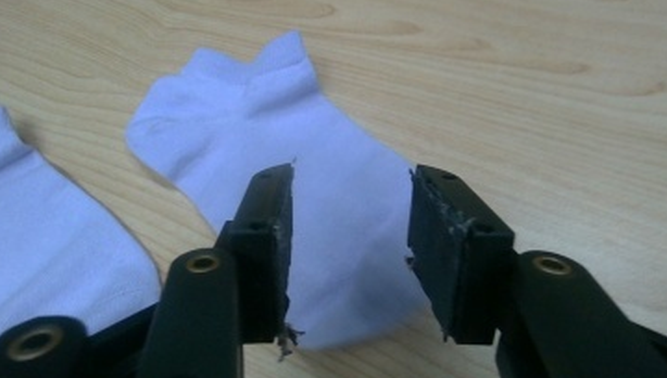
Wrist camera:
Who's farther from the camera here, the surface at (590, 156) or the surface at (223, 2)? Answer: The surface at (223, 2)
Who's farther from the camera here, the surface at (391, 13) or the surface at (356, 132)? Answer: The surface at (391, 13)
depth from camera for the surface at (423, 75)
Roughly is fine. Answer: 8 in
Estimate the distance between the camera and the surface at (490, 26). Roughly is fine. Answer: 9 in
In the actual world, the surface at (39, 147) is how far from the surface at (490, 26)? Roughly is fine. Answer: 10 in
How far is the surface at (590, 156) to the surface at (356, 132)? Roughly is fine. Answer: 4 in
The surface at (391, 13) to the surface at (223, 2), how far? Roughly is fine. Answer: 4 in
